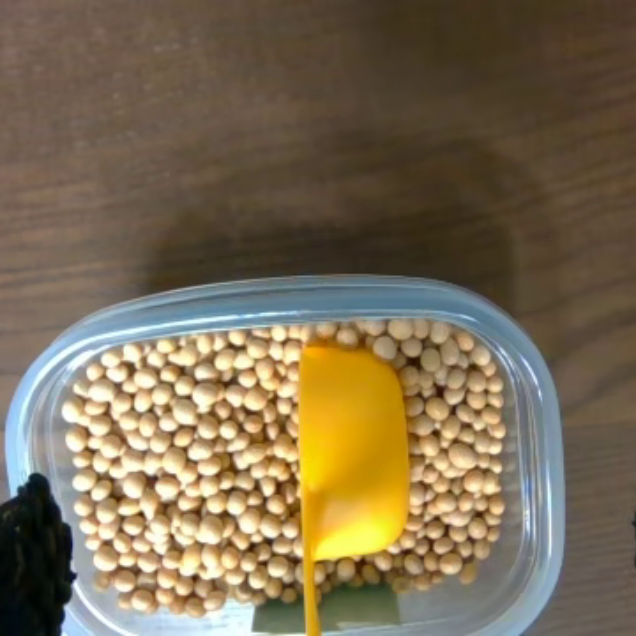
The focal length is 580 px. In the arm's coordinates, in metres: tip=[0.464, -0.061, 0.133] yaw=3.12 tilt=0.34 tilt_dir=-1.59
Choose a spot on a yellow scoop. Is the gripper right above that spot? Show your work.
Yellow scoop: pixel (352, 447)
Where the gripper would land: (334, 416)
Offset right in the image ≈ 0.005 m
Offset up in the image ≈ -0.009 m
Image right, in the arm's axes = (cos(yaw), sin(yaw)) = (cos(3.12), sin(3.12)) = (-1.000, 0.022)
Image up, in the arm's axes = (-sin(yaw), cos(yaw)) = (-0.022, -1.000)
Move = offset right × image right + offset up × image up = 0.005 × (-1.000, 0.022) + (-0.009) × (-0.022, -1.000) = (-0.005, 0.009) m
Target = tip + move = (0.464, -0.061) + (-0.005, 0.009) = (0.459, -0.052) m
Length of the move = √((-0.005)² + 0.009²) = 0.010 m
Lined up (within 0.02 m)? 0.010 < 0.02, so yes
